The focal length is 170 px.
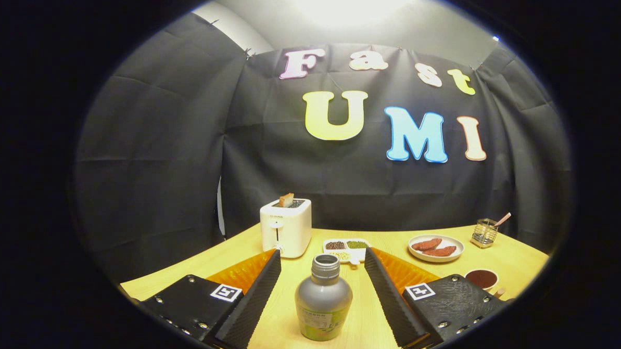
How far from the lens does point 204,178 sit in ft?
2.550

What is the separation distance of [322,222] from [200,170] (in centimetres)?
68.9

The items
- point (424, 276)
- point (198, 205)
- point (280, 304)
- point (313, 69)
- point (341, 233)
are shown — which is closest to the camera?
point (424, 276)

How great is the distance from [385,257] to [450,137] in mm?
908

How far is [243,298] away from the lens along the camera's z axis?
0.198 ft

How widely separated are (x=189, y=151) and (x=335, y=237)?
811 millimetres

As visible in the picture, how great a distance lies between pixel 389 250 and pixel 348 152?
0.503 m

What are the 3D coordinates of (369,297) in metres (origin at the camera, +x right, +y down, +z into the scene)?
(0.104, 0.258, 0.219)

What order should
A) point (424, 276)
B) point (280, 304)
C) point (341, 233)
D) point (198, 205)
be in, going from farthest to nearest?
point (198, 205) → point (341, 233) → point (280, 304) → point (424, 276)

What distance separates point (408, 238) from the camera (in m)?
0.521

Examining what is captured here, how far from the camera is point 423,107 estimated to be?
0.694 metres

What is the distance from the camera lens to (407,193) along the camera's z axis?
0.685 meters

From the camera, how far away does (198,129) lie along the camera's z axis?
725 mm

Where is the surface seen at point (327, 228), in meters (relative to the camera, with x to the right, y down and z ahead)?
(0.077, 0.284, 0.750)

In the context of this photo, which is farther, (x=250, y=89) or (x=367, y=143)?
(x=250, y=89)

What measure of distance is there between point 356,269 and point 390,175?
51.5cm

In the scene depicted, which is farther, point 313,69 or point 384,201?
point 313,69

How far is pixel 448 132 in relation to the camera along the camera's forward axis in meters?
0.653

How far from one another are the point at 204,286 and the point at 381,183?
2.476 feet

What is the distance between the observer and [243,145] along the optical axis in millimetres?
871

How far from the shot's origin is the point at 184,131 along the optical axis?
644 millimetres

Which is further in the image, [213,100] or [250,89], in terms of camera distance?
[250,89]

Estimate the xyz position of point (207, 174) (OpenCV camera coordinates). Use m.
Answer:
(-0.552, -0.009, 0.794)
